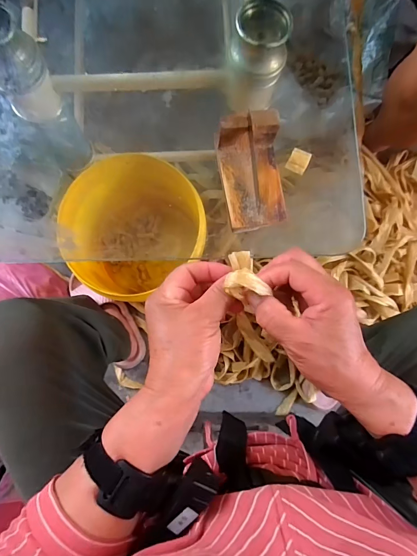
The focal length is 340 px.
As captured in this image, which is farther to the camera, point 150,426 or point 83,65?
point 83,65

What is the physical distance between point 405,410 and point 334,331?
7.8 centimetres

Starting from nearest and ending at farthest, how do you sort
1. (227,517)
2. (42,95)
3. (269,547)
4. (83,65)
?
(269,547) → (227,517) → (83,65) → (42,95)

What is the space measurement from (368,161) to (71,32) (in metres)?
0.62

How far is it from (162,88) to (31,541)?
0.45 metres

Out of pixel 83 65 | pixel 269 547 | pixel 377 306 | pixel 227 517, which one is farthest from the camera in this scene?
pixel 377 306

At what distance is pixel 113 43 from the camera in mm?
421

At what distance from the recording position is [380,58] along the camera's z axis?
0.69 meters

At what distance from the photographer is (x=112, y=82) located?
0.39 metres

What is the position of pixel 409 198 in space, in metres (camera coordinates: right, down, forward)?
(0.471, -0.186, 0.805)

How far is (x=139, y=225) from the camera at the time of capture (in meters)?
0.80

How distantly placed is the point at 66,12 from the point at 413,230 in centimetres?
76.1

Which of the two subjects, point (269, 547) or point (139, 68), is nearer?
point (269, 547)

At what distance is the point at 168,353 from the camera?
0.26m

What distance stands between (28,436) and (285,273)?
305 millimetres

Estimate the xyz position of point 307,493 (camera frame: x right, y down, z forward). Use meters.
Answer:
(0.079, 0.171, 0.274)

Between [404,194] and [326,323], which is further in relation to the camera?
[404,194]

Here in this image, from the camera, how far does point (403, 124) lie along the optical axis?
56.4 cm

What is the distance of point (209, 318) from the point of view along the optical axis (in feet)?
0.86

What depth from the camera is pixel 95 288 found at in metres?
0.60

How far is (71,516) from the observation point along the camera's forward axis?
0.25 meters

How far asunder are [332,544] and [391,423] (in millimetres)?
89

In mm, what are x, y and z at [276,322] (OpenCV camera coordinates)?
(50, 33, 256)
